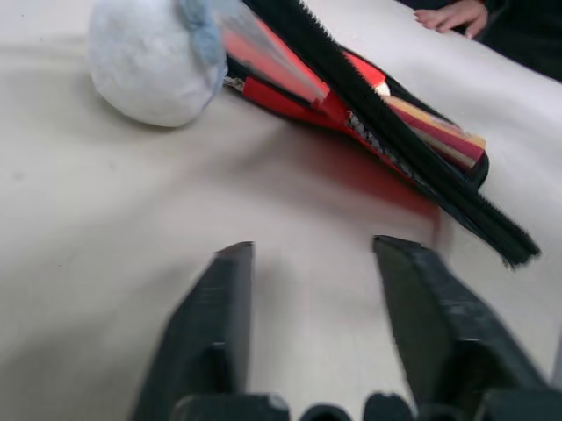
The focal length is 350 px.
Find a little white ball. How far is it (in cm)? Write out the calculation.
Position in the image: (147, 72)
Opposite edges: (89, 63), (223, 63)
Apparent size = 223 - 89 = 134 px
Physical size ~ 6.4 cm
Depth = focal length * physical size / apparent size = 350 * 6.4 / 134 = 16.7 cm
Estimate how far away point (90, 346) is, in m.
0.11
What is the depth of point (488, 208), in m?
0.13
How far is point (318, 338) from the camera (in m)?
0.13
